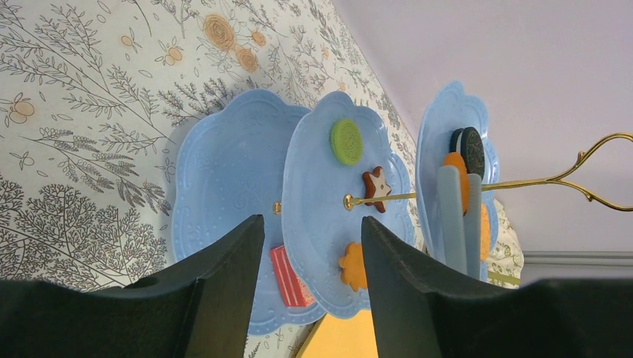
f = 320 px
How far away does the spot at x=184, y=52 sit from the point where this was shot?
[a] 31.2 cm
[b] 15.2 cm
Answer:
a
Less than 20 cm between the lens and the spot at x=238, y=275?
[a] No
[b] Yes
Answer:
b
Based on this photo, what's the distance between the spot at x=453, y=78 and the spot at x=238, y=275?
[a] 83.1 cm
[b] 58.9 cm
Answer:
b
